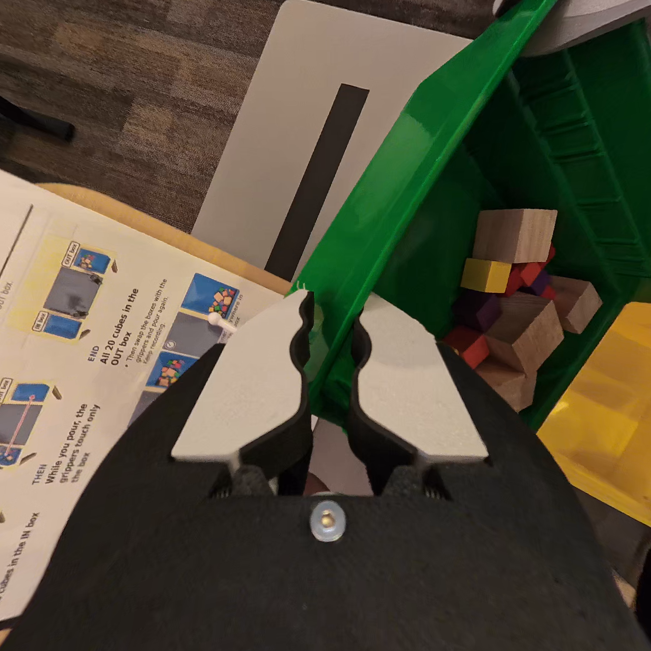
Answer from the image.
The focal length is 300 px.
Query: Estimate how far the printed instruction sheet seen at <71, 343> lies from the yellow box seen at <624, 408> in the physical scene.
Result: 61.0 cm.
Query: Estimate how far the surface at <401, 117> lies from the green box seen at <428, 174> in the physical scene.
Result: 9.3 cm.
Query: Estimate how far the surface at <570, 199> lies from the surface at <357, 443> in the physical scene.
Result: 24.0 cm.
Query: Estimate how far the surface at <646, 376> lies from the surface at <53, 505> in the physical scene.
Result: 64.8 cm.
